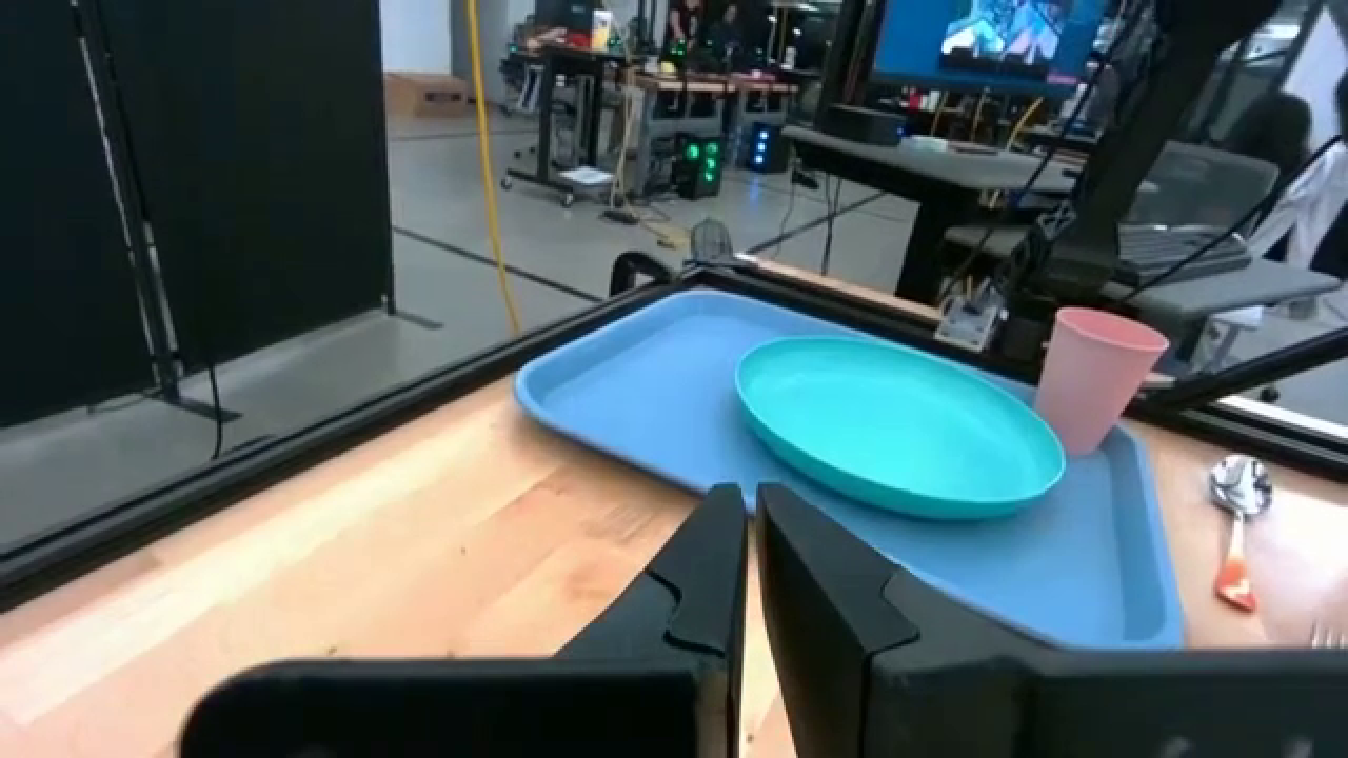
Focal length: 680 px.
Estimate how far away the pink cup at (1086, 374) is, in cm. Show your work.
Actual size ~ 7.3 cm
Edge pixels: (1047, 347), (1127, 402)
Size in the image = sqrt((1127 - 1047)**2 + (402 - 347)**2) = 97 px
Depth = focal length * actual size / size in the image = 680 * 7.3 / 97 = 51.2 cm
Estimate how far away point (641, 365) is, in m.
0.595
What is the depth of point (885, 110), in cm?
129.2
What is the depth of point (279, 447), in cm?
40.1
